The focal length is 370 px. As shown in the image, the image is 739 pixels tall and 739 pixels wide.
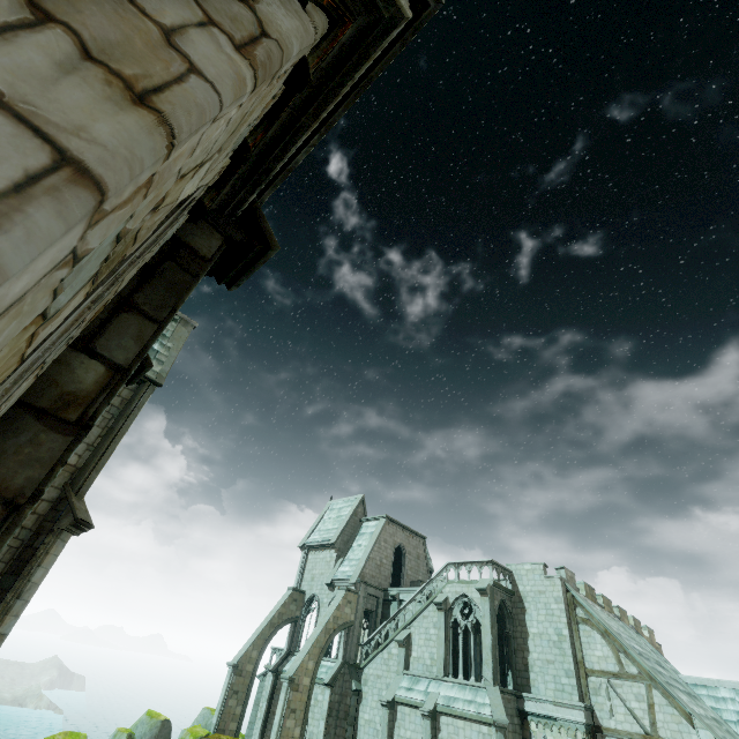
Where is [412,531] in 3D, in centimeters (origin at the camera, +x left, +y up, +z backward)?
(-438, -1640, -3734)

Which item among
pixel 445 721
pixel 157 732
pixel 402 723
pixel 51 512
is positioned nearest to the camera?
pixel 51 512

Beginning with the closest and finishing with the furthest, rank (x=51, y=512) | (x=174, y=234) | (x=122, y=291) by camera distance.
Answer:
(x=122, y=291) < (x=174, y=234) < (x=51, y=512)

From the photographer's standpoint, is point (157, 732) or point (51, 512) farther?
point (157, 732)

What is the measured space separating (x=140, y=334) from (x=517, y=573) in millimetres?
29977

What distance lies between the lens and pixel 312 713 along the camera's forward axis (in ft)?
85.1

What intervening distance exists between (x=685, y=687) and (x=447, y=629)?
15.7m

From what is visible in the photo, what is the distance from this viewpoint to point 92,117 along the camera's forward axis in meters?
0.69

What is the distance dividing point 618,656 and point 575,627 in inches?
90.9

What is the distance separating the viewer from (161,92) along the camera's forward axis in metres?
0.84

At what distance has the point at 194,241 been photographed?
2773 millimetres

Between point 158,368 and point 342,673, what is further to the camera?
point 342,673

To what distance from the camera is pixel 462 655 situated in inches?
985

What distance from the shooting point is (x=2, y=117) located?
22.6 inches

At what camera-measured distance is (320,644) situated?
85.4 feet

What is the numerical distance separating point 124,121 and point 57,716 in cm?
11278

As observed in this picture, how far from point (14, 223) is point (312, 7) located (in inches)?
73.7

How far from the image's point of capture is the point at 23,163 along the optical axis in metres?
0.57

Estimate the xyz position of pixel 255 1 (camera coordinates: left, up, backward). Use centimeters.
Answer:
(41, 132, -133)

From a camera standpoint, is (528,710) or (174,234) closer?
(174,234)

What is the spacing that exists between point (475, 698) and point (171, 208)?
90.4 feet

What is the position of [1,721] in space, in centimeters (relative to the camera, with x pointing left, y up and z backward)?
(6712, -6417, -6744)

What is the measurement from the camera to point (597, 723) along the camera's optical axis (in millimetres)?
19562
